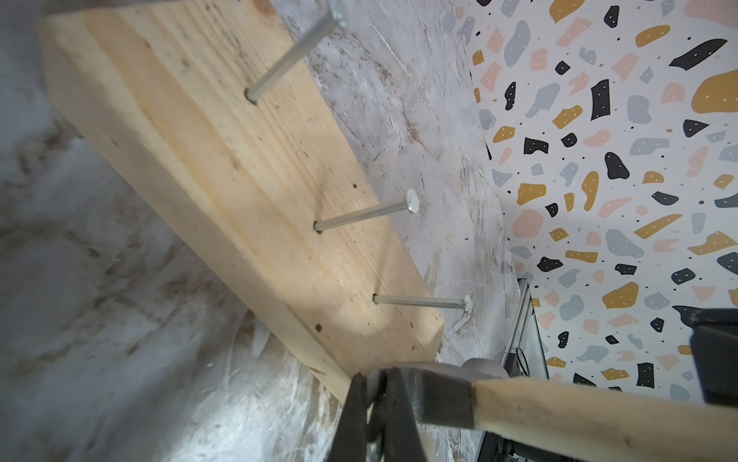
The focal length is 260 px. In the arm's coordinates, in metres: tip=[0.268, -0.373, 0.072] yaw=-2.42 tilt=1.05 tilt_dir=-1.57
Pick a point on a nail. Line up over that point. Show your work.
Nail: at (334, 18)
Spot straight below the gripper: (281, 366)
Gap right in the picture ≈ -0.045 m, ignoring height (the point only appears right of the landing spot because of the viewpoint)
Gap up in the picture ≈ 0.091 m
Picture right, in the arm's axes = (cos(yaw), sin(yaw)) = (cos(-2.42), sin(-2.42)) = (-0.751, -0.661)
Picture up, in the arm's axes = (-sin(yaw), cos(yaw)) = (0.661, -0.751)
Move = gap right · picture right + gap up · picture up = -0.045 · (-0.751, -0.661) + 0.091 · (0.661, -0.751) = (0.094, -0.039) m
New position = tip + move = (0.268, -0.373) + (0.094, -0.039) = (0.362, -0.412) m
Distance to move = √(0.094² + (-0.039)²) = 0.102 m
Already lined up (within 0.02 m)? 0.102 ≥ 0.02, so no
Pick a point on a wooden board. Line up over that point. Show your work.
Wooden board: at (242, 170)
Spot straight below the gripper: (281, 366)
Gap right in the picture ≈ -0.046 m
Gap up in the picture ≈ 0.069 m
Picture right, in the arm's axes = (cos(yaw), sin(yaw)) = (cos(-2.42), sin(-2.42)) = (-0.751, -0.661)
Picture up, in the arm's axes = (-sin(yaw), cos(yaw)) = (0.661, -0.751)
Move = gap right · picture right + gap up · picture up = -0.046 · (-0.751, -0.661) + 0.069 · (0.661, -0.751) = (0.080, -0.021) m
New position = tip + move = (0.268, -0.373) + (0.080, -0.021) = (0.348, -0.394) m
Distance to move = √(0.080² + (-0.021)²) = 0.083 m
Already lined up (within 0.02 m)? 0.083 ≥ 0.02, so no
